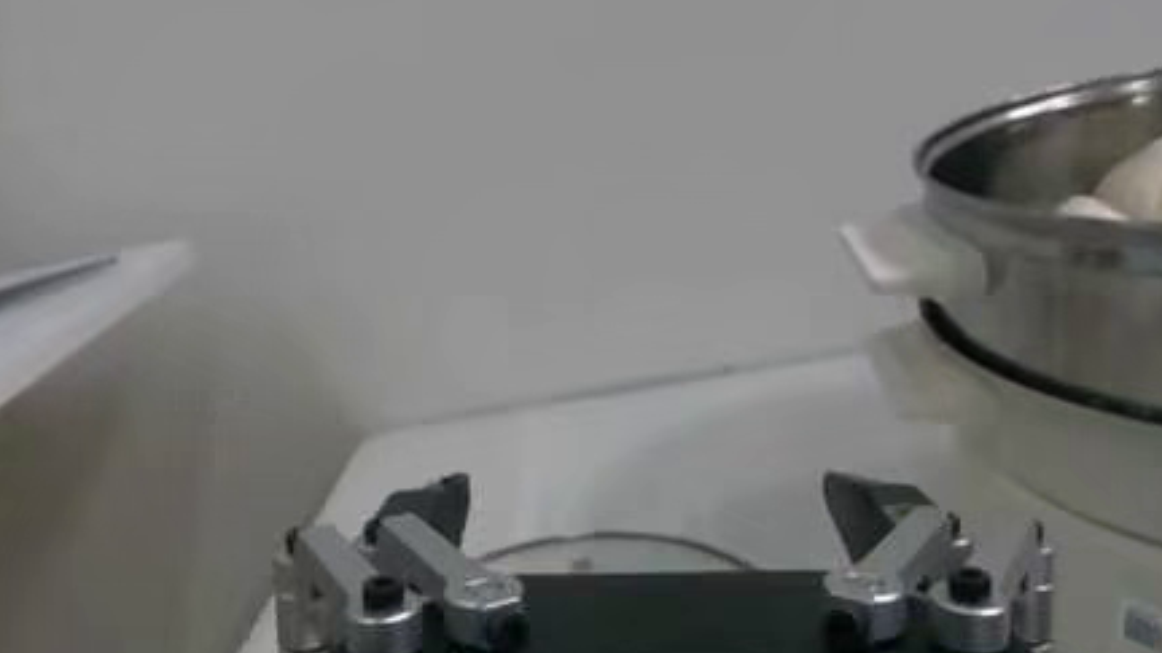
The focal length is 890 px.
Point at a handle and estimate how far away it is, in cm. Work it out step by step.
Pixel: (913, 259)
Edge pixels: (863, 273), (966, 242)
Size in pixels = sqrt((966 - 863)^2 + (273 - 242)^2) = 108 px
Physical size ≈ 4.3 cm
Depth = focal length * physical size / size in pixels = 890 * 4.3 / 108 = 35.4 cm
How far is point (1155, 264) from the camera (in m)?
0.284
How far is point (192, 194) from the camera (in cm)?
70.9
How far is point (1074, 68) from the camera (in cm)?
66.2
